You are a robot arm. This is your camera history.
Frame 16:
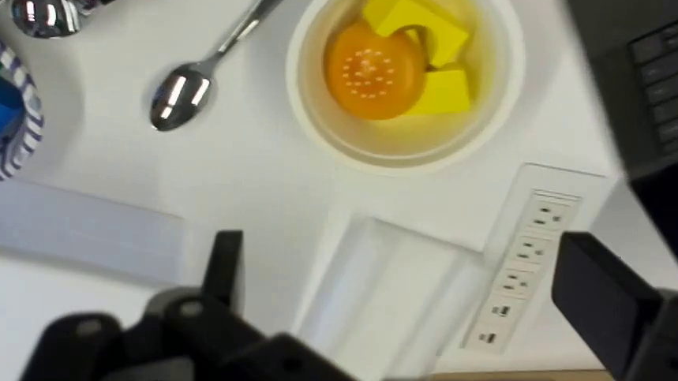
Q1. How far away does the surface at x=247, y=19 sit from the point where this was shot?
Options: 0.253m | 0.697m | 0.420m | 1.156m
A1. 0.420m

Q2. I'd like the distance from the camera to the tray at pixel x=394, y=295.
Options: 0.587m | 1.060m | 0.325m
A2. 0.587m

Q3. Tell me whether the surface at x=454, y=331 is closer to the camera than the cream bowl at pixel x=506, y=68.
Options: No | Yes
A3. No

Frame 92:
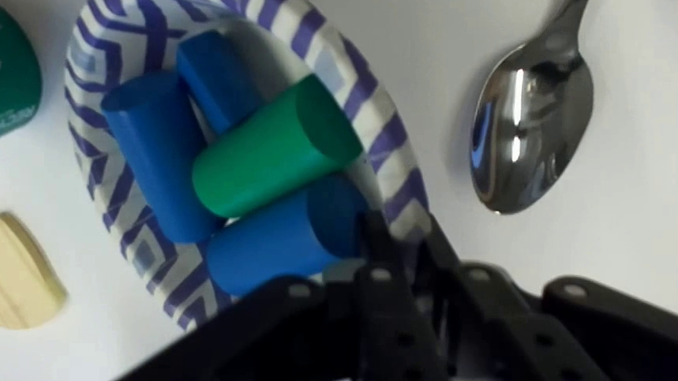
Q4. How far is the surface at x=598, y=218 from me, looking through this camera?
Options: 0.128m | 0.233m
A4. 0.233m

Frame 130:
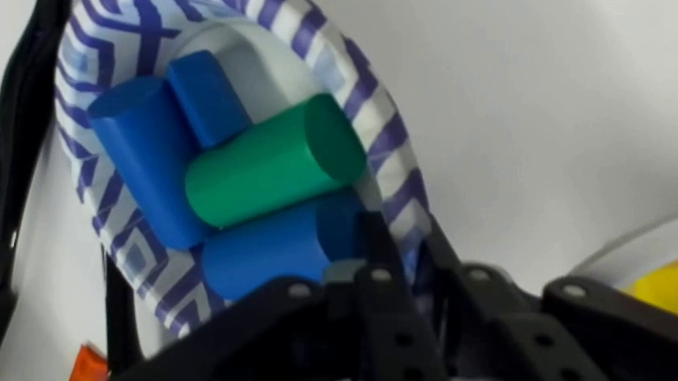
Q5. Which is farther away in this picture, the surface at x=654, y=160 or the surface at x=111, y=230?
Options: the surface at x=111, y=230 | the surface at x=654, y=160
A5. the surface at x=111, y=230

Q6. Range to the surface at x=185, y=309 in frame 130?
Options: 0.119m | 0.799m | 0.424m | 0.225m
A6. 0.225m

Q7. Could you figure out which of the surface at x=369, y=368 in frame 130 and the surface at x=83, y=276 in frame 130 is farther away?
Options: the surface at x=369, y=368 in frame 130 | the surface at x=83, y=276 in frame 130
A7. the surface at x=83, y=276 in frame 130

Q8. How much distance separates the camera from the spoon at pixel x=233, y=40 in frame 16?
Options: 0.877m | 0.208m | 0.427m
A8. 0.427m

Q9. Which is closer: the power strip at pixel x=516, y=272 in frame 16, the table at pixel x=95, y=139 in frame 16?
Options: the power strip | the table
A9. the table

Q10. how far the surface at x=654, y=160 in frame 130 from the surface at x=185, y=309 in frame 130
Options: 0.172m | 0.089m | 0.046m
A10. 0.172m

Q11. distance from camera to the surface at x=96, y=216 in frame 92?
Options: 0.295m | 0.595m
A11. 0.295m

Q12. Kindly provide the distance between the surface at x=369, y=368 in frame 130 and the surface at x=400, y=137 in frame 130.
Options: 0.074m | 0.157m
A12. 0.074m

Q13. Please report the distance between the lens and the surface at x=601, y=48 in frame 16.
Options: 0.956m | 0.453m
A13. 0.453m

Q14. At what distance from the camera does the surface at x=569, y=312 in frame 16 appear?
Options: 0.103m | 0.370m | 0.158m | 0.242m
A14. 0.158m

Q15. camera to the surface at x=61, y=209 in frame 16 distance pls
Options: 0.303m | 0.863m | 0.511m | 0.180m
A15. 0.511m

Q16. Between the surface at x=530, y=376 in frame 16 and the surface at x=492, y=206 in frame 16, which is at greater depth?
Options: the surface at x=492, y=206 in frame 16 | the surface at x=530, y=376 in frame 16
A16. the surface at x=530, y=376 in frame 16

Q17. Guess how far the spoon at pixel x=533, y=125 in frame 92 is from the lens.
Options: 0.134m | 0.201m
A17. 0.201m

